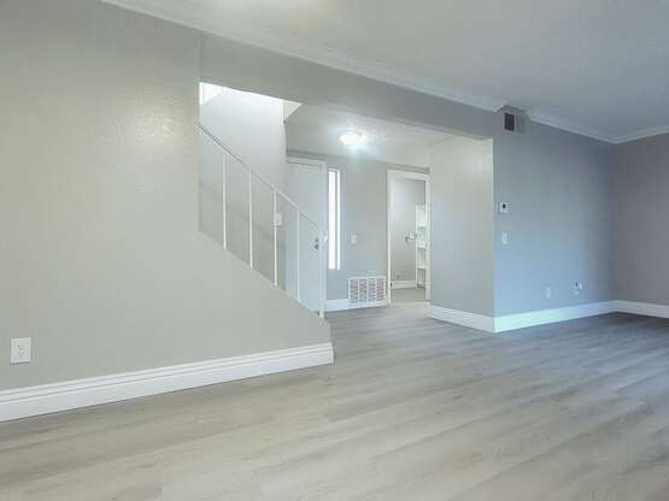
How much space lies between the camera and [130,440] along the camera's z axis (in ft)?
6.00

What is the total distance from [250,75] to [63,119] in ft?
3.88

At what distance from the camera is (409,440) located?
1767 millimetres

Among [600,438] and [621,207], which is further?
[621,207]

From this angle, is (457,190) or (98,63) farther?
(457,190)

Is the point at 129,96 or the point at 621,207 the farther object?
the point at 621,207

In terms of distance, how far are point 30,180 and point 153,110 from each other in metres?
0.77

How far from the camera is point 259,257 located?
372 cm

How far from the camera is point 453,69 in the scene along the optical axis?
9.89 feet

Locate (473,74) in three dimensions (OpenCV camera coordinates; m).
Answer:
(1.21, -1.54, 3.10)

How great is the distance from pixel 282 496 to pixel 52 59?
2.54 metres

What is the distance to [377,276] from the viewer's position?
19.5 ft

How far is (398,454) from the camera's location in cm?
165

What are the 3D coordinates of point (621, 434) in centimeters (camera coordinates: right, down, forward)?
(146, 94, 177)

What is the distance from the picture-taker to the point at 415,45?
8.75 feet

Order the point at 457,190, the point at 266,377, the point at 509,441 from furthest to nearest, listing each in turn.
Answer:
1. the point at 457,190
2. the point at 266,377
3. the point at 509,441

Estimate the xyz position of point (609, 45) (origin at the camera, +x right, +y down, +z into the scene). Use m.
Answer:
(2.06, -1.54, 2.60)

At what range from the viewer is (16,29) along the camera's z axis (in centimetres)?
206

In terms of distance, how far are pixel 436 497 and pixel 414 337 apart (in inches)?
96.6

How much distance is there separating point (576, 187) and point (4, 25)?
5.56 m

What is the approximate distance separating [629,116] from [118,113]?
202 inches

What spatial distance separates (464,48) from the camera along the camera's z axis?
2698mm

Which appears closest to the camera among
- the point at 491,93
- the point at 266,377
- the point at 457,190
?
the point at 266,377
